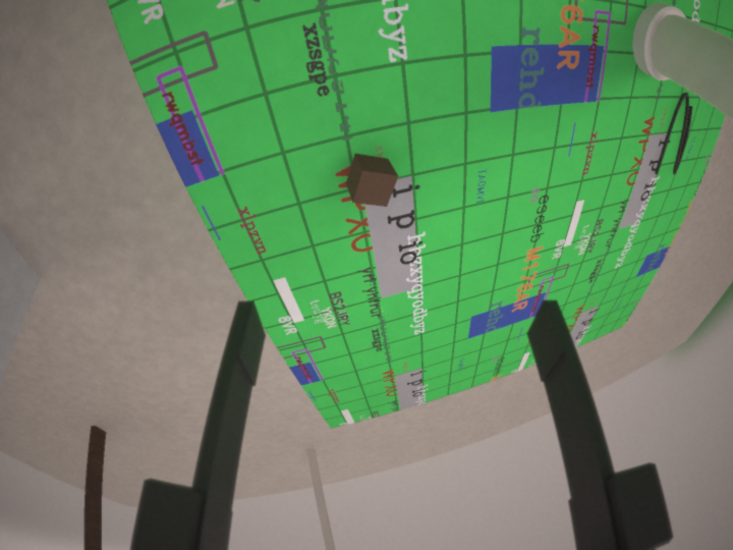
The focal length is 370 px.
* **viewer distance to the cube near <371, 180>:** 29.9 cm
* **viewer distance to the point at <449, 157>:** 33.5 cm
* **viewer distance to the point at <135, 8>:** 17.8 cm
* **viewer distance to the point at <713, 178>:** 168.8 cm
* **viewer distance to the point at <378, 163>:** 30.9 cm
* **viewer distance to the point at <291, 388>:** 213.9 cm
